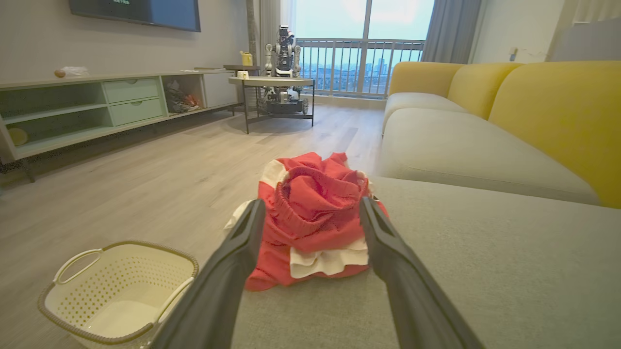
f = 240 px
> In terms of distance to the camera, which is greater: point (465, 63) or point (547, 42)? Answer in JSON.
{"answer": "point (465, 63)"}
> From this vantage point, how far off is point (162, 60) in meters? Answer in JSON.
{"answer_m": 2.20}
> the camera and point (520, 67) less than 0.6 m apart? Answer in JSON.
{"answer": false}
> Which is closest to the camera between point (114, 170) and point (86, 242)? Answer in JSON.
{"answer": "point (86, 242)"}
> Guess how far point (131, 51) is from the lens. Report lengths in meters. Answer in JSON.
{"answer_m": 1.91}
> How far from point (86, 242) is point (465, 63) in meters? Answer in JSON.
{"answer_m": 4.16}
> Could you work out the distance between point (520, 67) and point (547, 42) in meters? Answer in JSON.
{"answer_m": 0.49}
